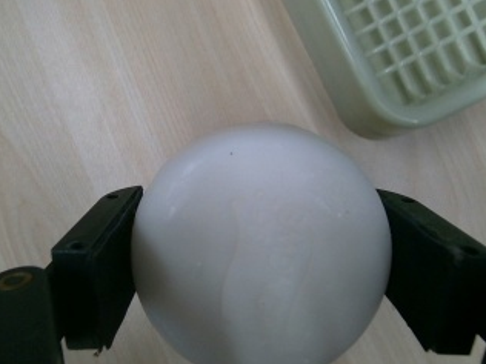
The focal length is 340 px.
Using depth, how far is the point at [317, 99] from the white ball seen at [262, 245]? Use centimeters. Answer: 10.8
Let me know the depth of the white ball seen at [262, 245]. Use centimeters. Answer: 7.3
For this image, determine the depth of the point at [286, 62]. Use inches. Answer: 6.3
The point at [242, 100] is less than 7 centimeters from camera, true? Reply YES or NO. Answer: NO
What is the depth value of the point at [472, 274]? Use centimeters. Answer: 6.7
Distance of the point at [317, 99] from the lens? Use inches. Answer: 6.4
